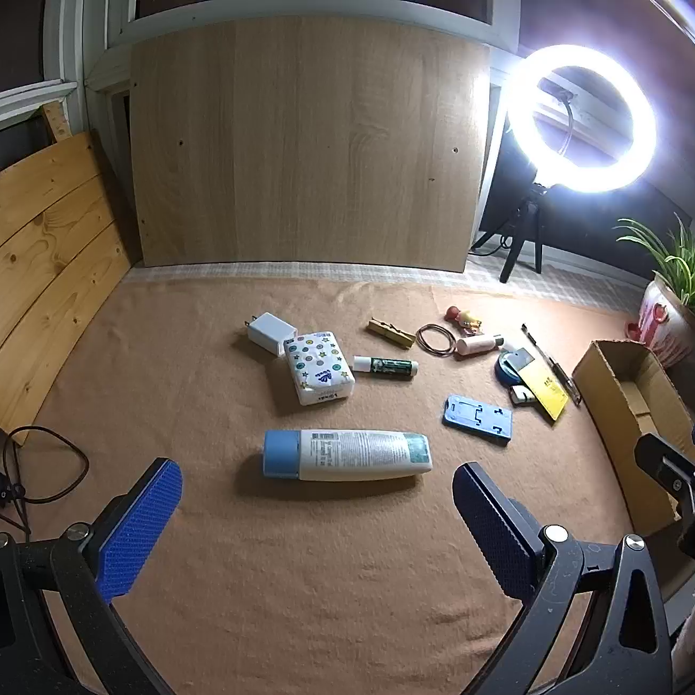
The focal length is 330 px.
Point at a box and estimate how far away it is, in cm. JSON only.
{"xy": [320, 370], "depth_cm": 35.7}
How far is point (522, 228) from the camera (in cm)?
52.9
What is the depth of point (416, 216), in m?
0.481
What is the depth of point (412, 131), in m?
0.397
